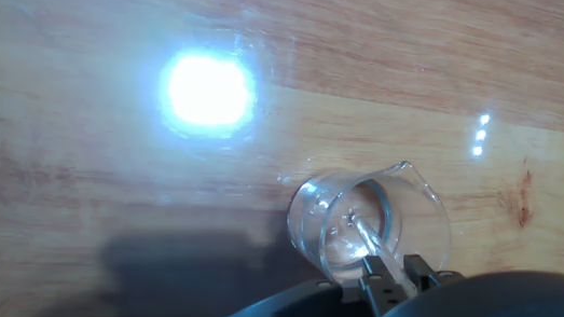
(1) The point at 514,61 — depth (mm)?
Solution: Approx. 435 millimeters
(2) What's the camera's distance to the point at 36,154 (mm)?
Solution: Approx. 358 millimeters
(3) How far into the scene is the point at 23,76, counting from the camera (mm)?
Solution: Approx. 357 millimeters
